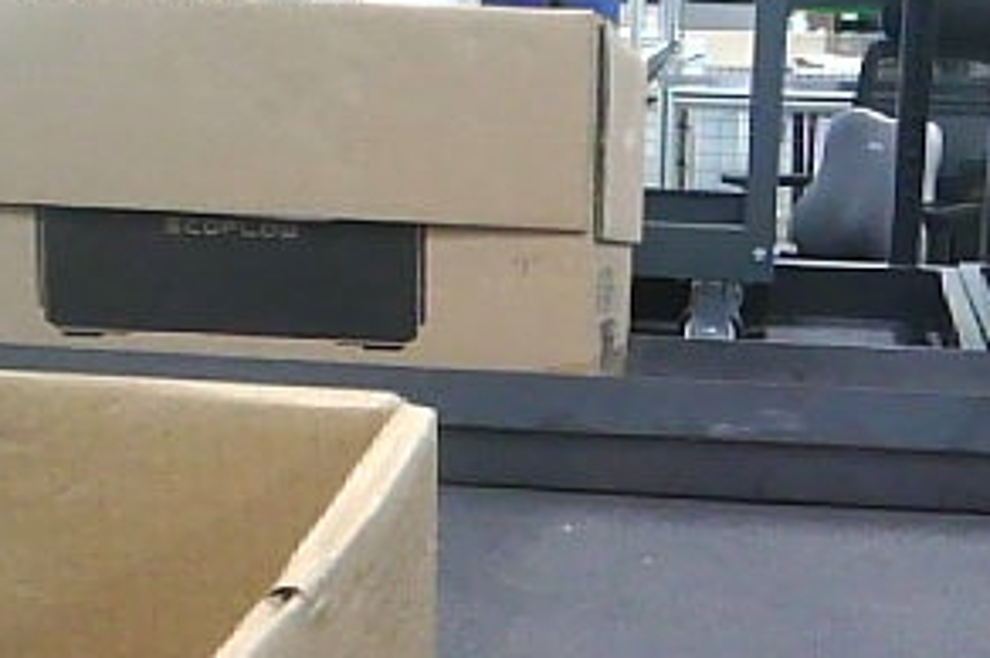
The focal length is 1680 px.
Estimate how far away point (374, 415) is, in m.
0.538
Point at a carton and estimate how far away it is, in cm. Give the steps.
Pixel: (249, 178)
Endpoints: (236, 352), (250, 3)
Apparent span = √((250 − 236)² + (352 − 3)²) = 349 px
True span ≈ 21.8 cm
Distance = focal length × true span / apparent span = 1680 × 21.8 / 349 = 104.9 cm
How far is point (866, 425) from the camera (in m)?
1.034
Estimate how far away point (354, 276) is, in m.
1.054
